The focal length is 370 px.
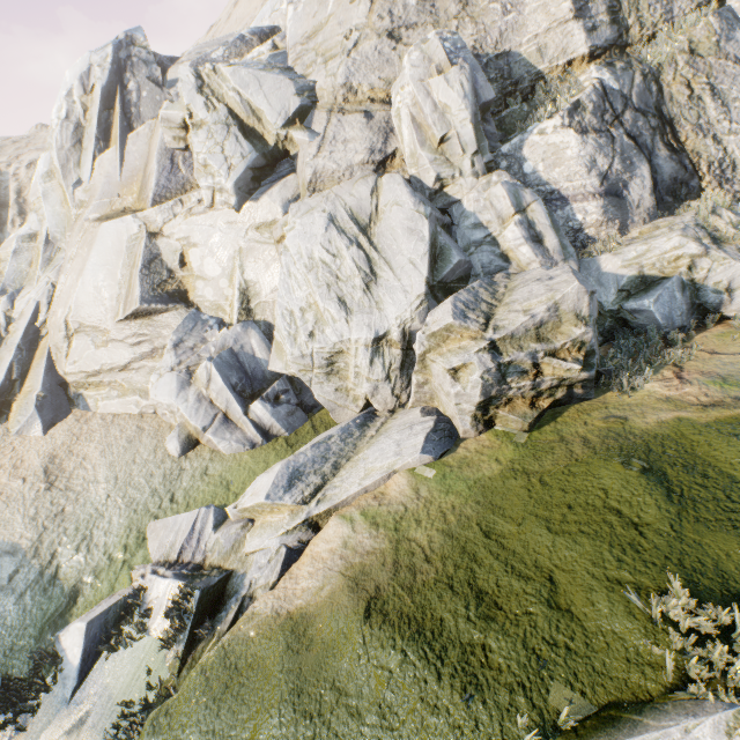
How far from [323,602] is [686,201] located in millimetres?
12704

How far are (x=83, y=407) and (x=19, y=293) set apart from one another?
7427 mm

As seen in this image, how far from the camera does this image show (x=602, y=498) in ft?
17.4

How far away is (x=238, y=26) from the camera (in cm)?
3969

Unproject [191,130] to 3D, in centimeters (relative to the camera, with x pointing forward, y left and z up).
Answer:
(1327, 640, 860)

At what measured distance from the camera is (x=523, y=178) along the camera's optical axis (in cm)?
1004

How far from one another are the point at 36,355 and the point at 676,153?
71.8 feet

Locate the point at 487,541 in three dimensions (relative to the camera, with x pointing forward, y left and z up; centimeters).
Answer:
(547, -174, -254)

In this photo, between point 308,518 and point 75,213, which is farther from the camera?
point 75,213

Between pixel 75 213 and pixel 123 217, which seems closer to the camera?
pixel 123 217

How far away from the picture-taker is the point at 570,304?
6633 mm

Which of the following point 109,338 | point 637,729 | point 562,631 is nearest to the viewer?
point 637,729

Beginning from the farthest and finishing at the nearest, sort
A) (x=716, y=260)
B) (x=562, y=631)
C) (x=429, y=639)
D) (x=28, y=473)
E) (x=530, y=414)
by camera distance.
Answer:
(x=28, y=473) → (x=716, y=260) → (x=530, y=414) → (x=429, y=639) → (x=562, y=631)

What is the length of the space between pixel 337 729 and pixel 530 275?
7983 millimetres

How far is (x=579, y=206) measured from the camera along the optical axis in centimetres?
945

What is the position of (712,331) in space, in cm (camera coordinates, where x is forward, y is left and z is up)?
(749, -694, 78)

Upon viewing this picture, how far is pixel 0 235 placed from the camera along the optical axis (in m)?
21.3

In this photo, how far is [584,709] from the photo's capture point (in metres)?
3.49

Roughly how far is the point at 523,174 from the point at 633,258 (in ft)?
12.2

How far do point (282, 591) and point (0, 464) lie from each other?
11.2m

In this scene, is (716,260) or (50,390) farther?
(50,390)

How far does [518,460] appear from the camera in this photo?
6.60 m

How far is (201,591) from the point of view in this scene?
6715 mm
